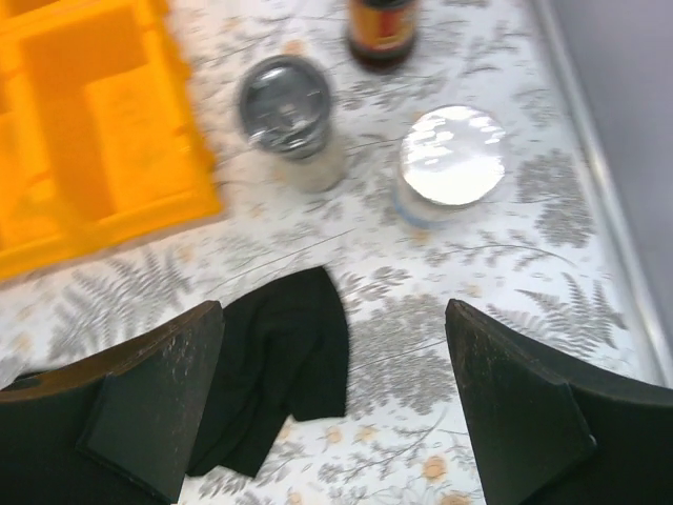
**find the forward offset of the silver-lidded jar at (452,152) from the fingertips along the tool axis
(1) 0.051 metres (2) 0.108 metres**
(2)

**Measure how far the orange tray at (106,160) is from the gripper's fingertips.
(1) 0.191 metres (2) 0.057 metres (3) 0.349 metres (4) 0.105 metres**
(3)

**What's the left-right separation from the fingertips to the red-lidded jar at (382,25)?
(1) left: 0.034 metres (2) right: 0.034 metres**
(2)

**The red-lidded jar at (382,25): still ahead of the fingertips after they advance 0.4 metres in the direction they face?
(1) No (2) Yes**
(1)

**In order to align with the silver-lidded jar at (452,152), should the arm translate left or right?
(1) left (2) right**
(2)

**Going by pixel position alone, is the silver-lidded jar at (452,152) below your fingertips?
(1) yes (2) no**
(2)

